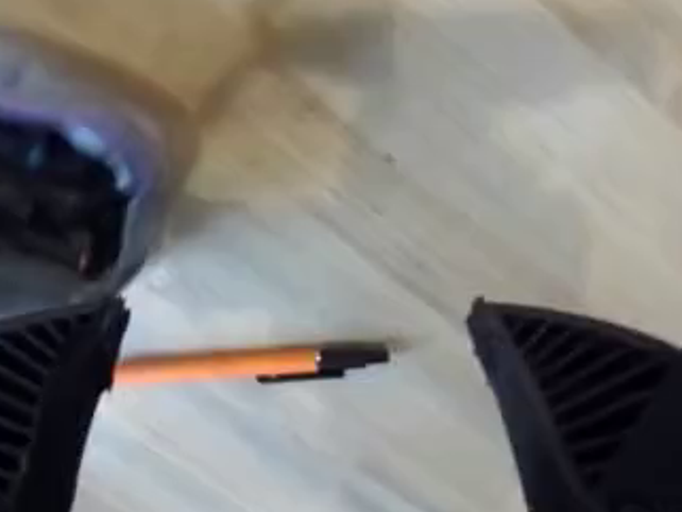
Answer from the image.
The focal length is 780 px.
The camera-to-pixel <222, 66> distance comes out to 0.343 meters.
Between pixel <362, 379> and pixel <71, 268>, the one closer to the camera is pixel <71, 268>.
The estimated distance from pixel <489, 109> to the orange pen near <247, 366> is 0.167 meters.
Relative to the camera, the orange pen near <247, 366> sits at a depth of 0.379 meters.
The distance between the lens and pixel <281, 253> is 0.372 meters.
